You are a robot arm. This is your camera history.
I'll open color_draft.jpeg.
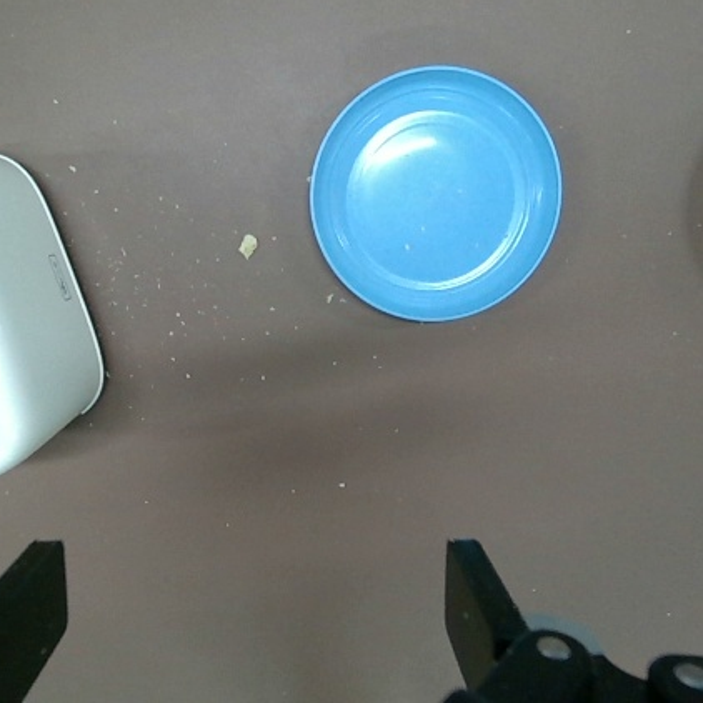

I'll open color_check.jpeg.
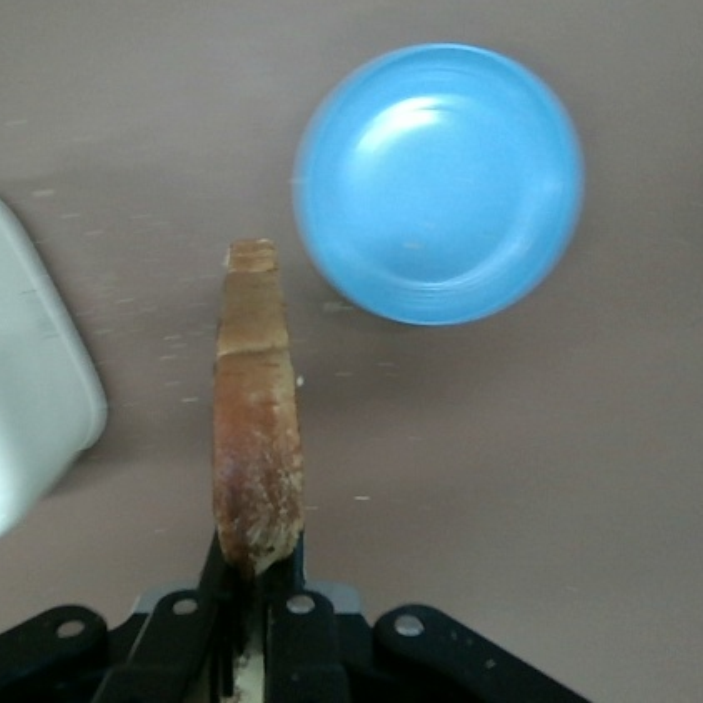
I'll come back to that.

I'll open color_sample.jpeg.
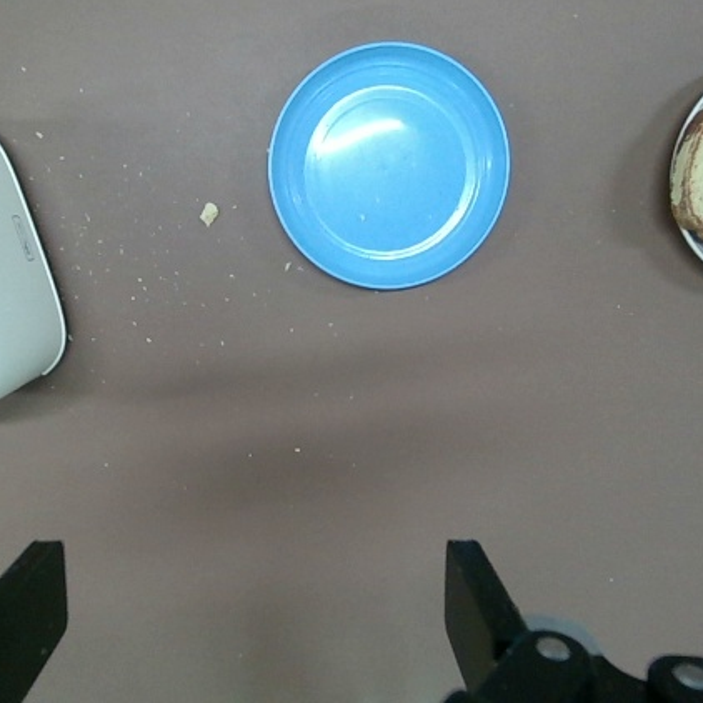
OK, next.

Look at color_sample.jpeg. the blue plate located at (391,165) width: 7.8 inches
